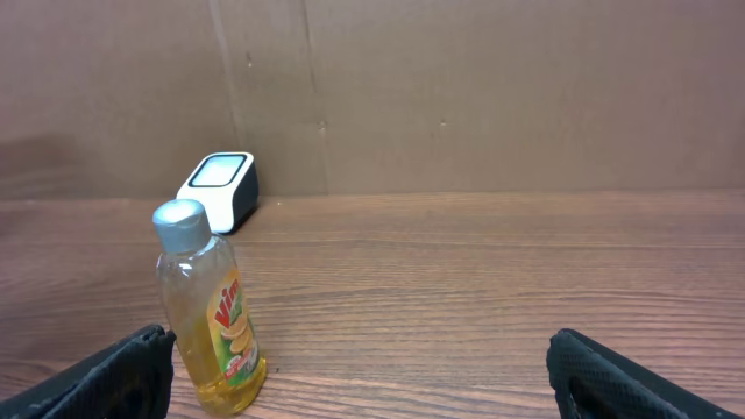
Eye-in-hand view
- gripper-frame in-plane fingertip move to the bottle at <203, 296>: left by 11.0 cm and down by 8.5 cm
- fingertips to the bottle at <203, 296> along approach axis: 12.9 cm
